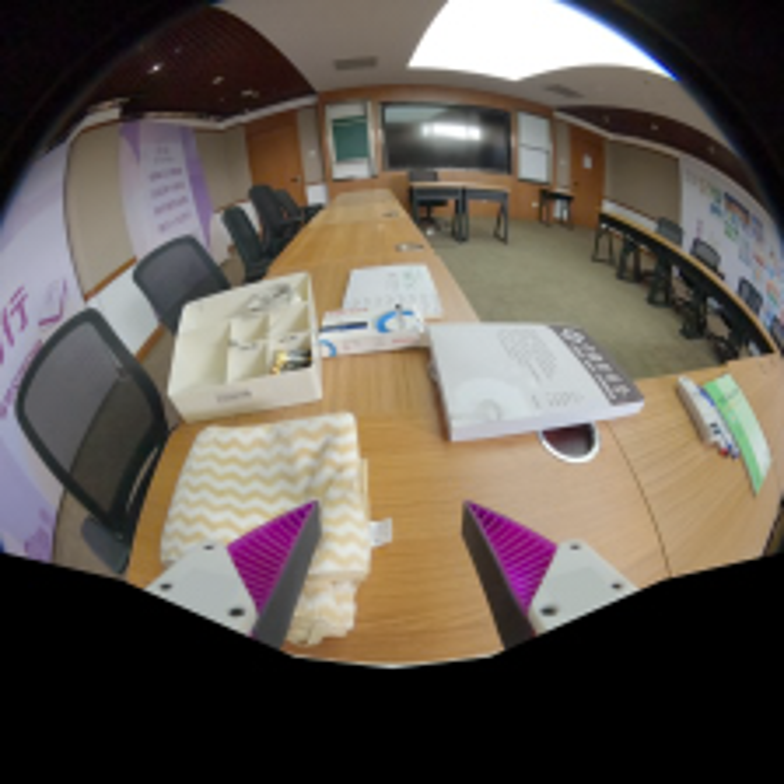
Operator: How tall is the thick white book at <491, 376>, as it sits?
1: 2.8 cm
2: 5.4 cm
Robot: 1
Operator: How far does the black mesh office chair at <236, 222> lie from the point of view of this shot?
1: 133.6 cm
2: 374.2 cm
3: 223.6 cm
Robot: 1
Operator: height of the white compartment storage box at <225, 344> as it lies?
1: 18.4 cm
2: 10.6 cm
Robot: 2
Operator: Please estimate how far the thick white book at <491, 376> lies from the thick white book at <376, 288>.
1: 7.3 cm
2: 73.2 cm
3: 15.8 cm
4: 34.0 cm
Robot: 4
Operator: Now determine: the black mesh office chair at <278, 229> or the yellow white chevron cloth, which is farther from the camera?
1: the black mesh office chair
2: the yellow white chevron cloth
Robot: 1
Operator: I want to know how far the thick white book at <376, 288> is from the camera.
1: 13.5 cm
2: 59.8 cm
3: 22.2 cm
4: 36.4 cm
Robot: 2
